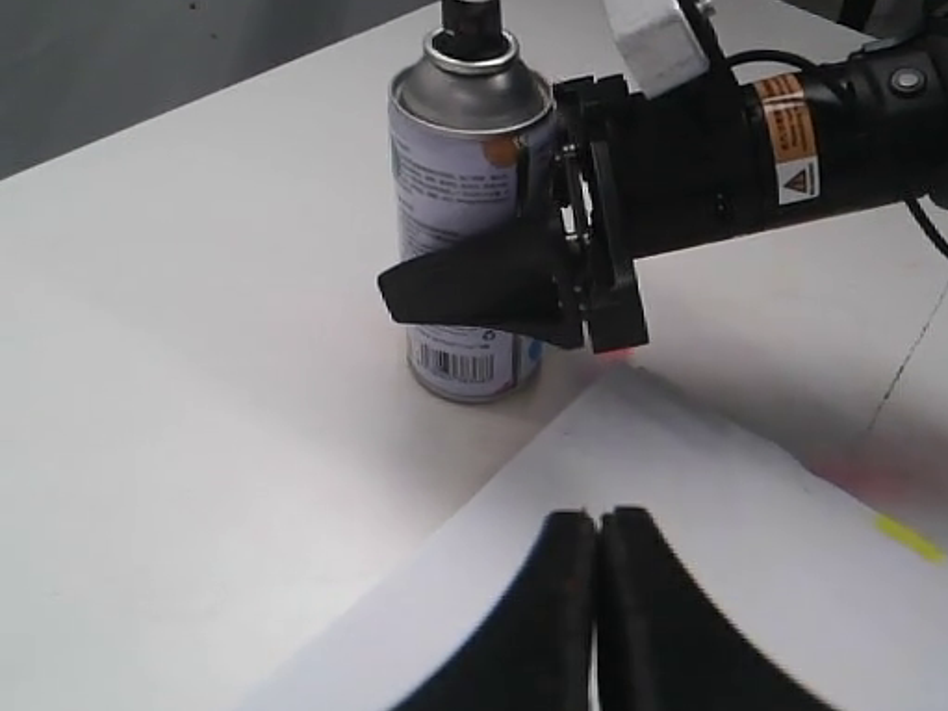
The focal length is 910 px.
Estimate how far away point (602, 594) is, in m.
0.098
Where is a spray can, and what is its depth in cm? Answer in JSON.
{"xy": [472, 123], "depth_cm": 31.6}
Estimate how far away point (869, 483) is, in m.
0.417
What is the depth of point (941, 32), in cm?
31.5
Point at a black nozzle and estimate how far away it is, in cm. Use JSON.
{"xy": [472, 38], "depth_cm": 31.6}
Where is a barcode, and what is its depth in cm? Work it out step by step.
Position in the image: (464, 368)
Endpoints: (418, 360), (493, 371)
Apparent size = √((493 - 418)² + (371 - 360)²) = 76 px
Actual size ≈ 3.3 cm
Distance from the camera = focal length · actual size / apparent size = 910 · 3.3 / 76 = 39.5 cm
